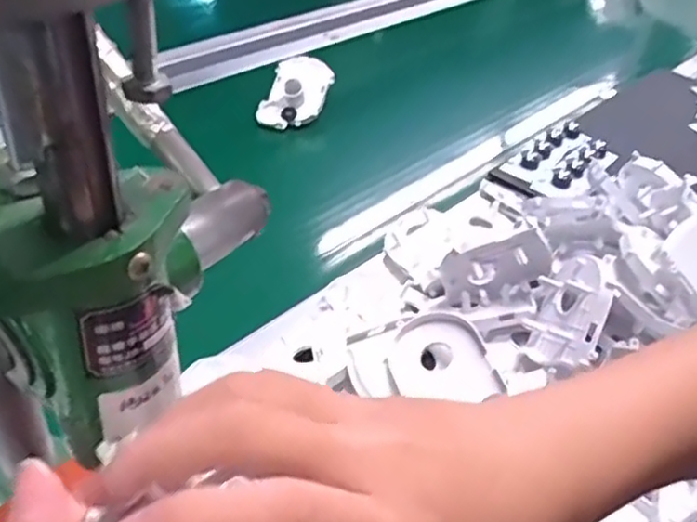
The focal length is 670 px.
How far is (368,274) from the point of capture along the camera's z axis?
59.4 centimetres

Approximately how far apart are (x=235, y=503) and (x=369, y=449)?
44 mm

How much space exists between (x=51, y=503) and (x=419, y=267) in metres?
0.452

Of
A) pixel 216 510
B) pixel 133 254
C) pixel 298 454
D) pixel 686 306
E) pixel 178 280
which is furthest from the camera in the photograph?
pixel 686 306

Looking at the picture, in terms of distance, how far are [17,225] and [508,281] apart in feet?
1.290

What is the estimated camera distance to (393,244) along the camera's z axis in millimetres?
617

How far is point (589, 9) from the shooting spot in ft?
5.365

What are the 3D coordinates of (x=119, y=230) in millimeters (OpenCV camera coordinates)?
(-68, -9, 201)

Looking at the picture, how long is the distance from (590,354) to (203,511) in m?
0.347

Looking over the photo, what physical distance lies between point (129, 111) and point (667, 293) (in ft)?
1.172

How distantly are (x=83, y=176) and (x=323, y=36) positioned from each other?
899 mm

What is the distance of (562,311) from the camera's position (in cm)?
47.3

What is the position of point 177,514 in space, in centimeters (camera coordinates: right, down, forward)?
(-3.7, 5.5, 14.6)

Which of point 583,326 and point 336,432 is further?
point 583,326

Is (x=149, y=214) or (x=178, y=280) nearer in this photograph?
(x=149, y=214)

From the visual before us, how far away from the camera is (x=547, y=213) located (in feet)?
1.802

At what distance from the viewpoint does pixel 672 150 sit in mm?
910

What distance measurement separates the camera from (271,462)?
0.171m

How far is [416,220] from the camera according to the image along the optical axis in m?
0.622

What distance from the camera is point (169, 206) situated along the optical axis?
21.3 cm

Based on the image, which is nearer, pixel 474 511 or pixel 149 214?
pixel 474 511

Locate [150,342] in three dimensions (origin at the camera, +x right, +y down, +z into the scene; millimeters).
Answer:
(-65, 27, 221)

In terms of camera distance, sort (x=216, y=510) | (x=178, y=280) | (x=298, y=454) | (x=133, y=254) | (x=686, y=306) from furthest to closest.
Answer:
(x=686, y=306) → (x=178, y=280) → (x=133, y=254) → (x=298, y=454) → (x=216, y=510)
